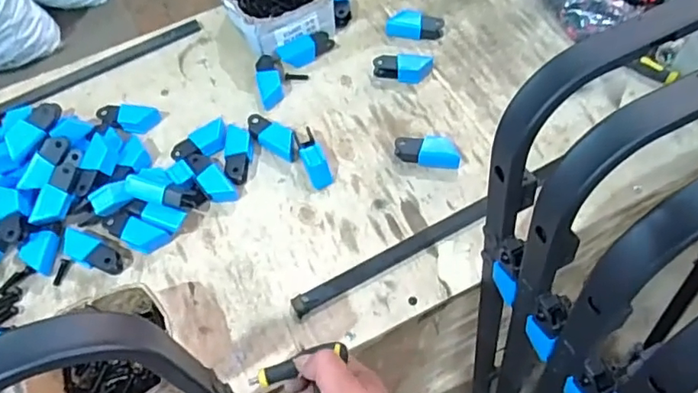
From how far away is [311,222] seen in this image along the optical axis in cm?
71.6

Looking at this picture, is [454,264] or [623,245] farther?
[454,264]

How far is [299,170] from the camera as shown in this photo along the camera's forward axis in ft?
2.481

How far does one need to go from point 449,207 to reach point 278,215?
225mm

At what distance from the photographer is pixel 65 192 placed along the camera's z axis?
69.7cm

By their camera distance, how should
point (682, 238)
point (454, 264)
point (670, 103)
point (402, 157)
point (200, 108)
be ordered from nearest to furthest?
point (682, 238) → point (670, 103) → point (454, 264) → point (402, 157) → point (200, 108)

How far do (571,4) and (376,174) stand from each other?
430 mm

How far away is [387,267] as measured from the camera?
2.224ft

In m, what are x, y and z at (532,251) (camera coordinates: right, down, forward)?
(0.161, 0.049, 0.480)

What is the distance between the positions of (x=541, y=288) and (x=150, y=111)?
59.2cm

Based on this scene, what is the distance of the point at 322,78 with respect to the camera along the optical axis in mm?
842

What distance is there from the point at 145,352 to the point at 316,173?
37.4 cm

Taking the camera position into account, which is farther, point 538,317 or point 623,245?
point 538,317

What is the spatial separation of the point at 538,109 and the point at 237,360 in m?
0.428

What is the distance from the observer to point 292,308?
0.655 meters

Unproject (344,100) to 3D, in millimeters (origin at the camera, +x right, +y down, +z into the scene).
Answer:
(-6, -144, 821)

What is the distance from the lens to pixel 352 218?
714 millimetres

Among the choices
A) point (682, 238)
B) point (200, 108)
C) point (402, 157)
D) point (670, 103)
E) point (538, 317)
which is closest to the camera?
point (682, 238)

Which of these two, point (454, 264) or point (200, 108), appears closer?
point (454, 264)

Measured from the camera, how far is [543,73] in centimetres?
42.5

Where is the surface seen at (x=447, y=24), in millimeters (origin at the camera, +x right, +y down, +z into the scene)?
(160, -281, 895)

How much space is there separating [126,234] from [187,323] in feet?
0.460

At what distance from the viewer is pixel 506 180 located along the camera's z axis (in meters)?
0.475
